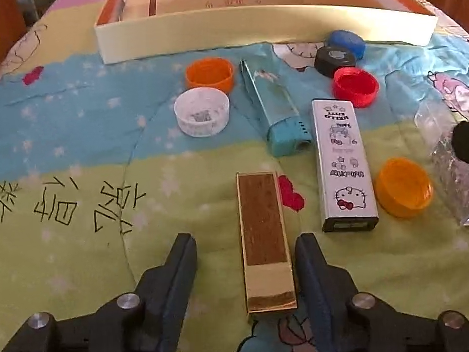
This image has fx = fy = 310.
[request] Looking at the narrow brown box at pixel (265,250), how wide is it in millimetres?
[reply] That'd be about 16 mm.
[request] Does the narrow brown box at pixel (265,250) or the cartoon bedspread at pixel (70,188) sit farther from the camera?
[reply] It's the cartoon bedspread.
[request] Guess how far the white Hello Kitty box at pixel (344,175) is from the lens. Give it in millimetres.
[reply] 139 mm or so.
